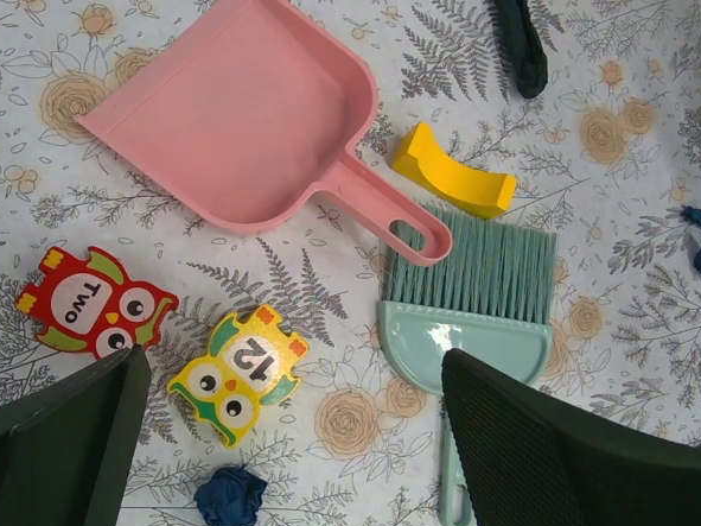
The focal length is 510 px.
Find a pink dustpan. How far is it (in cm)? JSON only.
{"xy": [239, 119], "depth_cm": 30.9}
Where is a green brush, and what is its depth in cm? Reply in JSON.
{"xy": [469, 303], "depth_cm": 32.7}
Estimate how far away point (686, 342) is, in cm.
37.3
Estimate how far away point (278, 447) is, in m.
0.29
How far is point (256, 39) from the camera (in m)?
0.32
